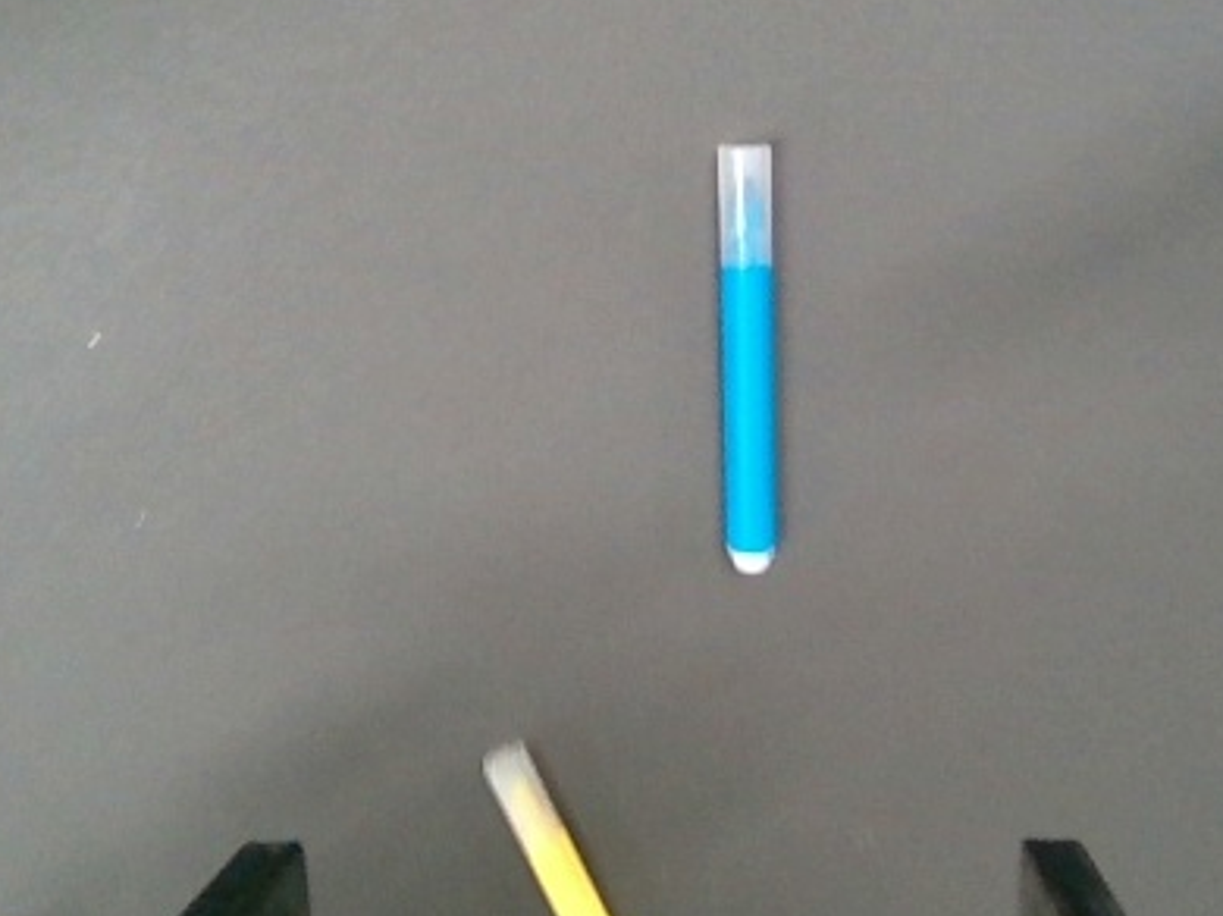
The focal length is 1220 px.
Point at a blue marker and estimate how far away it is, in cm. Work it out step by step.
Position in the image: (744, 161)
Edges: (745, 145), (753, 572)
Span in pixels = sqrt((753 - 745)^2 + (572 - 145)^2) = 427 px
Actual span: about 13.6 cm
Distance = focal length * actual span / span in pixels = 1220 * 13.6 / 427 = 38.9 cm
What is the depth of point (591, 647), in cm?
40.8
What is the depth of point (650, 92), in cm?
35.2
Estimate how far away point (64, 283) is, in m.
0.358
